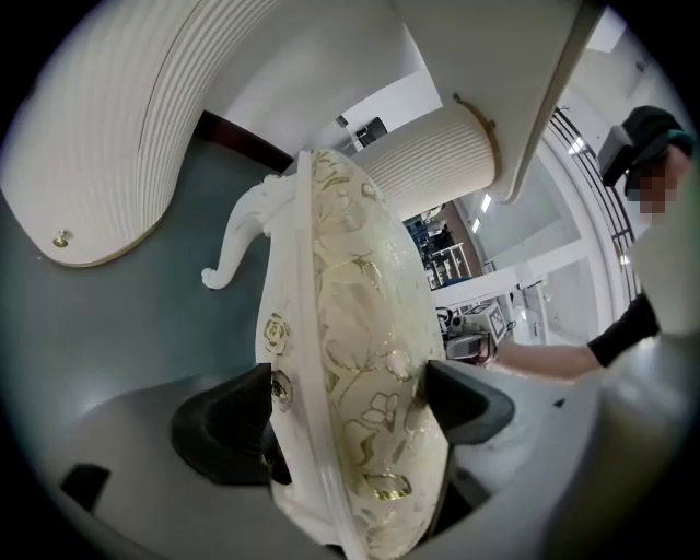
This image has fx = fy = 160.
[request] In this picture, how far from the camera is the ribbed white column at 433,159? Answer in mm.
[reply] 335
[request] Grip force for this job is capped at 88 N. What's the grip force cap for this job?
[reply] The grip force is capped at 88 N.
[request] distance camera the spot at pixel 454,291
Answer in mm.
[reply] 1801
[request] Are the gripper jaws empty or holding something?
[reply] They're closed around the white and gold decorated object.
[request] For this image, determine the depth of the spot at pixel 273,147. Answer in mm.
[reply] 534
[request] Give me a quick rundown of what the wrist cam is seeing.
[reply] The gripper's dark jaws are around a white ornate object with gold floral decoration and a curled foot. Ribbed white furniture stands behind it over a grey-green surface. On the right, a person in a dark cap has an arm reaching toward some equipment, with a bright white interior behind.
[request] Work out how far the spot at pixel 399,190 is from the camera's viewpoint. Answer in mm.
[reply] 417
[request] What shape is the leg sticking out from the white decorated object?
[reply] Curved, with a curled tip
